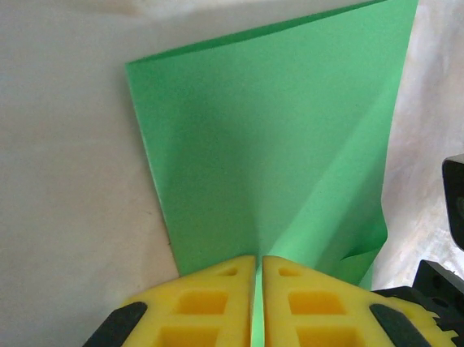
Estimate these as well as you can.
**Distance of the green paper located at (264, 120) from the gripper fingertips? Reply in plain English.**
approx 5 centimeters

